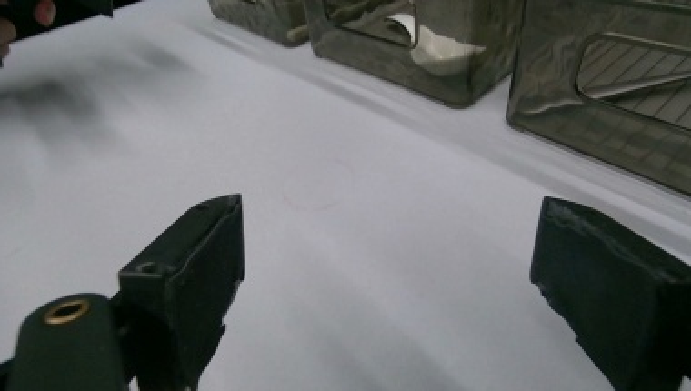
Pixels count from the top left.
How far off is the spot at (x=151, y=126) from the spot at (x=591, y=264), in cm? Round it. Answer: 28
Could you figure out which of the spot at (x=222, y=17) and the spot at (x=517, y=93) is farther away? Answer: spot at (x=222, y=17)
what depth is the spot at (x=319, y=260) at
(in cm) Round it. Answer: 18
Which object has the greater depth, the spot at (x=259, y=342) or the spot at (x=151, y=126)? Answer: spot at (x=151, y=126)
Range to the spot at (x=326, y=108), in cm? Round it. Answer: 26
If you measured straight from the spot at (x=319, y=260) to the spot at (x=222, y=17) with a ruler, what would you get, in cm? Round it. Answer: 34
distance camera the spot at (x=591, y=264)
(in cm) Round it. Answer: 8
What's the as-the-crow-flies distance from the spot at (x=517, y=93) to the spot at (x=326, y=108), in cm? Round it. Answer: 12
